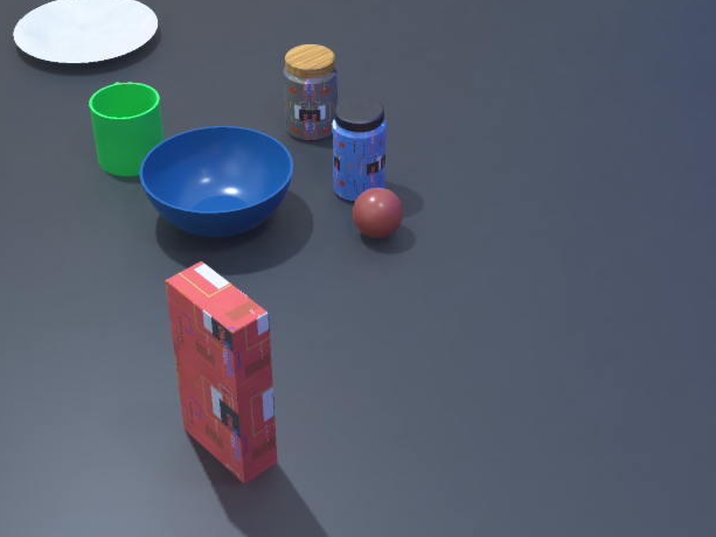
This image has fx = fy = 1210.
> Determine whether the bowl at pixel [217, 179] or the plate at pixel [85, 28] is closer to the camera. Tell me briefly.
Closer: the bowl
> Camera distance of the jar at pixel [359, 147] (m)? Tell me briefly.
Around 1.36 m.
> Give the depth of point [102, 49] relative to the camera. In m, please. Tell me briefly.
Around 1.69 m.
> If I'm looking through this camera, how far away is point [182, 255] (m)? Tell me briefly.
It's about 1.34 m away.
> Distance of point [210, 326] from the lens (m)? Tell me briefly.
Close to 0.99 m.
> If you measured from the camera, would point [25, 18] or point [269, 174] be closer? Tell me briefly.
It looks like point [269, 174] is nearer.
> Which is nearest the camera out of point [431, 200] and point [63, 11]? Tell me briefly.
Pretty sure it's point [431, 200].
